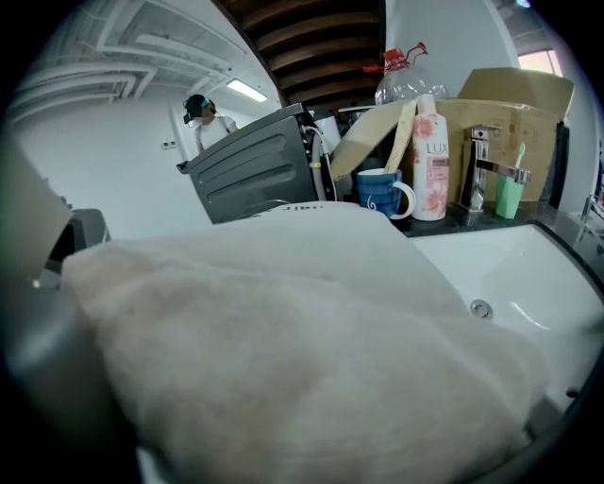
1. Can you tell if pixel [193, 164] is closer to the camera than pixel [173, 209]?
Yes.
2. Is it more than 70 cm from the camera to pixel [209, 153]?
No.
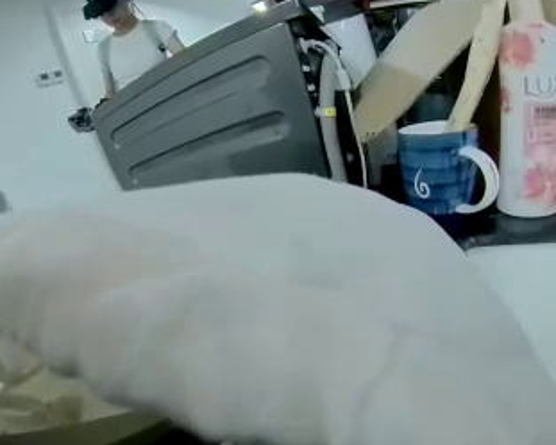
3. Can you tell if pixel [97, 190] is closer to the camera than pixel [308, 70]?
No.
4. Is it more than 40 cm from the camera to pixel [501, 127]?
No.
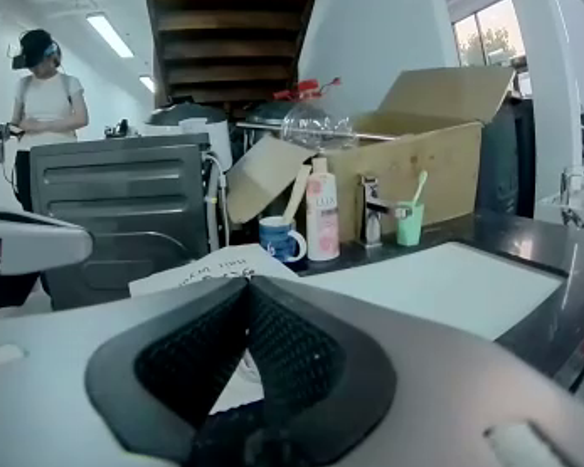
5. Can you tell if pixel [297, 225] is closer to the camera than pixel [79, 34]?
Yes.
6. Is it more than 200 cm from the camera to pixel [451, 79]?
No.
